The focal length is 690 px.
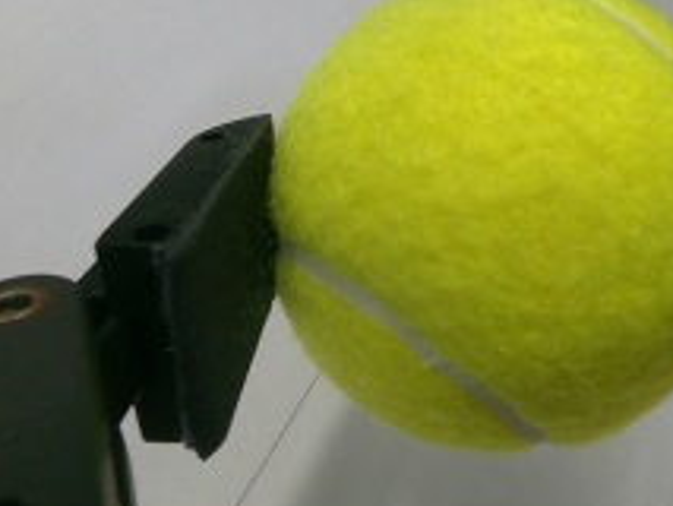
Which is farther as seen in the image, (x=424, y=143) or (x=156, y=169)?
(x=156, y=169)

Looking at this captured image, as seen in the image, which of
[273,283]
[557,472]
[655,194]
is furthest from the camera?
[557,472]

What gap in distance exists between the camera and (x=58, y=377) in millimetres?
67

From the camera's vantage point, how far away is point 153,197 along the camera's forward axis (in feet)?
0.285

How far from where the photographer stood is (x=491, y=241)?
0.248 feet

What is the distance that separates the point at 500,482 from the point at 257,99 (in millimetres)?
127

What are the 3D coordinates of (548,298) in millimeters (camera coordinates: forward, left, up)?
(75, -24, -5)

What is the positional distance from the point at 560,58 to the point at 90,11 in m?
0.181

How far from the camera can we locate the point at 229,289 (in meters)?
0.090

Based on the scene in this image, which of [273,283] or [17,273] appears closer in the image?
[273,283]

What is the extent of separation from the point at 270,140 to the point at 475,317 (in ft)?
0.146

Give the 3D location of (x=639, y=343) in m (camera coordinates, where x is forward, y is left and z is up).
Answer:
(0.076, -0.036, -0.011)

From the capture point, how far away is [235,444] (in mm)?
161

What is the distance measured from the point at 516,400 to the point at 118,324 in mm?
46

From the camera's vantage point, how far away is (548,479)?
160 mm

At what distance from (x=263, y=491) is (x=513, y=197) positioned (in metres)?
0.106

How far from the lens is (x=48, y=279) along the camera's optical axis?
0.082m

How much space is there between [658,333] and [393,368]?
3.3cm

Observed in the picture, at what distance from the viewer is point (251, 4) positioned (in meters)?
0.227

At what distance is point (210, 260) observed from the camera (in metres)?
0.084

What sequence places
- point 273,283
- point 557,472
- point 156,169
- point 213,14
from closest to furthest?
point 273,283 → point 557,472 → point 156,169 → point 213,14

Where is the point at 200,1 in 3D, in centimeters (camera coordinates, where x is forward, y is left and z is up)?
(22.6, 4.2, 8.1)

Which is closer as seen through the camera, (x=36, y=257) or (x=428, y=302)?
(x=428, y=302)
